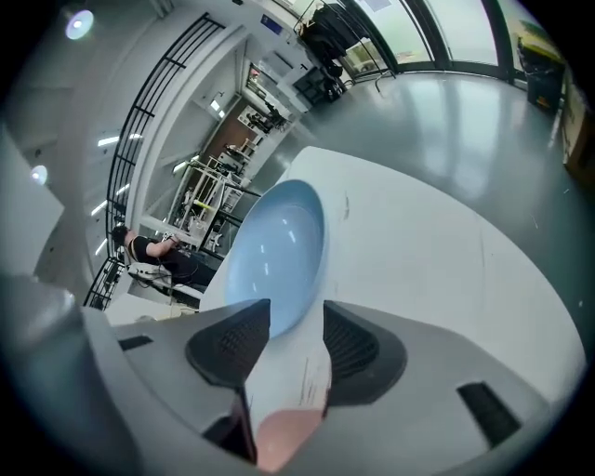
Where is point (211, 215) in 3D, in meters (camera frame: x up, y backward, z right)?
(0.203, -1.354, -0.899)

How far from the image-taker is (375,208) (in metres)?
0.14

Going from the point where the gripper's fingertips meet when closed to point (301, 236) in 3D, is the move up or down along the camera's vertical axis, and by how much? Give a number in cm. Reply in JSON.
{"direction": "up", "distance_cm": 5.0}

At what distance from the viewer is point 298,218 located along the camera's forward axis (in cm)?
22.9

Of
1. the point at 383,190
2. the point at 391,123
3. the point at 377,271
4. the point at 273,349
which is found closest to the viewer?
the point at 377,271

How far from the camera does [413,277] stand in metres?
0.09

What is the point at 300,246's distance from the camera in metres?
0.20

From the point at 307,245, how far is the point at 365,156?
4.619 ft

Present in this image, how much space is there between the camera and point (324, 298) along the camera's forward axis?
14.5 centimetres

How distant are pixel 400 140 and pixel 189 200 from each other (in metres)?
4.44

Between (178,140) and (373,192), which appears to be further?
(178,140)

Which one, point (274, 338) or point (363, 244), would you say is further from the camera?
point (274, 338)

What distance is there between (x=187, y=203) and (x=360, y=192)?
434.5 centimetres

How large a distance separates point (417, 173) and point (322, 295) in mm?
1159

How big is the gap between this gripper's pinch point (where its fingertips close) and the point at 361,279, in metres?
0.07

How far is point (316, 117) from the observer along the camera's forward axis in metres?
2.35

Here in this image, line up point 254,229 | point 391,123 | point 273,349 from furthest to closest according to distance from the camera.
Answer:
1. point 391,123
2. point 254,229
3. point 273,349

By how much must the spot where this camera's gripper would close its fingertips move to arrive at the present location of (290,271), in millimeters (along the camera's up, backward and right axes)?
(-1, -93, -2)

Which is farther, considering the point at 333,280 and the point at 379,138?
the point at 379,138

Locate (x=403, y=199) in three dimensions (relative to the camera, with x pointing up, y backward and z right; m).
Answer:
(0.035, -0.120, 0.108)

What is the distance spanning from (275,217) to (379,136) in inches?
60.43

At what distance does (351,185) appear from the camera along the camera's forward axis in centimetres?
17.5

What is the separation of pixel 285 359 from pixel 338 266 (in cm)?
13.8

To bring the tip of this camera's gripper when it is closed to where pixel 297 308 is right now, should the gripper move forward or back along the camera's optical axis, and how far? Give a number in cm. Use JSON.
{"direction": "forward", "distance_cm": 5.2}

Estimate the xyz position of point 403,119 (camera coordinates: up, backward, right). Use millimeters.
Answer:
(1128, -947, 1051)

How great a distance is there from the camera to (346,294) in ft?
0.43

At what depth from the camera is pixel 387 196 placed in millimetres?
135
